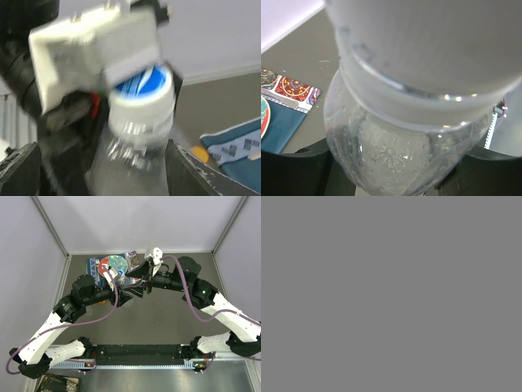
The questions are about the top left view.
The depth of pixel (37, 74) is 16.2 centimetres.
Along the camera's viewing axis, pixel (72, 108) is 18.0 centimetres out.
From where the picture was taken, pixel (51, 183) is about 17.1 centimetres away.
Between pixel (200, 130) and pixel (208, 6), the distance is 29.5 centimetres.
